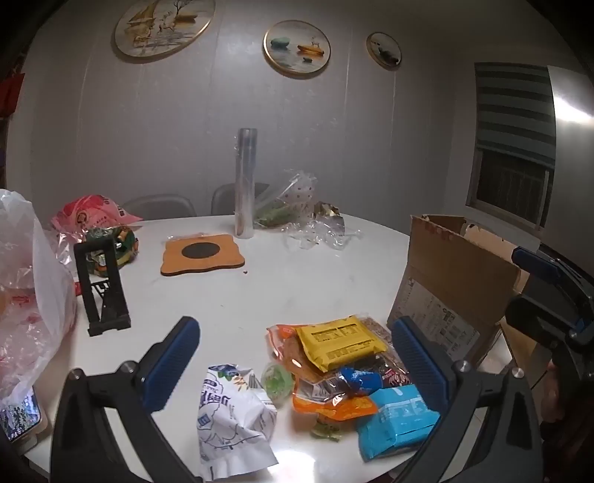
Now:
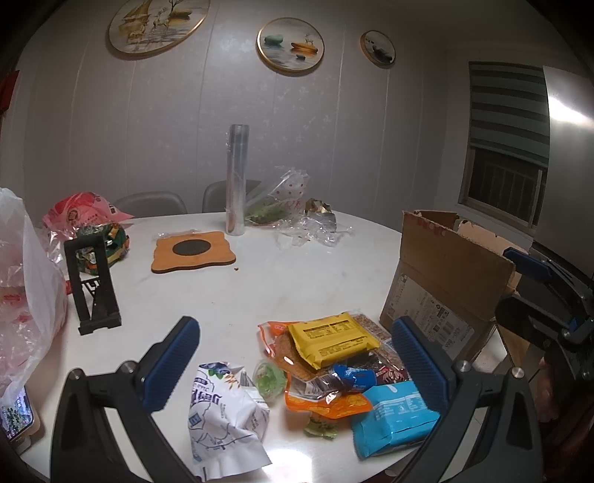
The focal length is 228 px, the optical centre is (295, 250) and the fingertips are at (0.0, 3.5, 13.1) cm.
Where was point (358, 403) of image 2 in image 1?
[364, 406]
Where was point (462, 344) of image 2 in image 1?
[468, 347]
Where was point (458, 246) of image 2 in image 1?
[465, 251]
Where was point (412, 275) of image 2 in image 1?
[419, 279]
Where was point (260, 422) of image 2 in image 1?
[267, 423]
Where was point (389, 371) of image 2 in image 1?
[396, 374]
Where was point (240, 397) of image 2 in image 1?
[248, 399]
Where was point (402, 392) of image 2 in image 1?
[407, 395]
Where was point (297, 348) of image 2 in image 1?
[305, 351]
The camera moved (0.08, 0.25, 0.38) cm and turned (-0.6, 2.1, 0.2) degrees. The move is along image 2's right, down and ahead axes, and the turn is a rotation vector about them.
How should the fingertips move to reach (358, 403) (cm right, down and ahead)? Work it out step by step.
In image 1: (364, 406)
Lens distortion: too large to triangulate
Estimated depth ~ 17.0 cm
Right of the camera ~ 5.8 cm
Down from the camera ~ 14.1 cm
From the fingertips = (right, down, depth) - fingertips = (5.8, 14.1, 17.0) - (0.0, 3.5, 13.1) = (5.8, 10.6, 3.9) cm
Is that point where the fingertips would close? no
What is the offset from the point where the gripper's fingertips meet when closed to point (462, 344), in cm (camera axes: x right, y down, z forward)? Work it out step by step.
In image 1: (468, 347)
Lens distortion: too large to triangulate
Estimated depth ~ 19.6 cm
Right of the camera ~ 19.6 cm
Down from the camera ~ 10.9 cm
From the fingertips = (right, down, depth) - fingertips = (19.6, 10.9, 19.6) - (0.0, 3.5, 13.1) = (19.6, 7.4, 6.5) cm
Is that point where the fingertips would close? no
